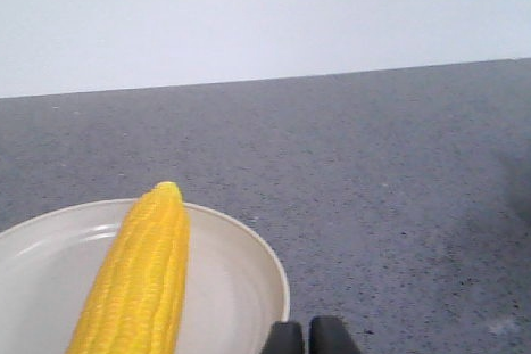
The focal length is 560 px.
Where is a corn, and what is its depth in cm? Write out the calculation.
Location: (133, 302)
Edge pixels: (88, 295), (177, 330)
Apparent size = sqrt((177 - 88)^2 + (330 - 295)^2) = 96 px
Physical size: about 4.9 cm
Distance = focal length * physical size / apparent size = 560 * 4.9 / 96 = 28.6 cm
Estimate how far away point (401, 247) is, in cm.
40.0
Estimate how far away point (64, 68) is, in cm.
57.2
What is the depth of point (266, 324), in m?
0.314
